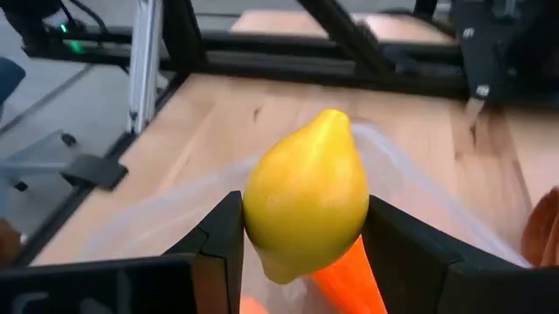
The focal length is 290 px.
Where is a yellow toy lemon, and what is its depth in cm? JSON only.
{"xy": [306, 201], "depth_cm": 8.2}
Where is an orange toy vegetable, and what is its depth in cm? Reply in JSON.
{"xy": [346, 283], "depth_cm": 14.2}
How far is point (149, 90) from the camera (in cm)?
29.5
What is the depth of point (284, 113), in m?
0.286
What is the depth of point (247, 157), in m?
0.251
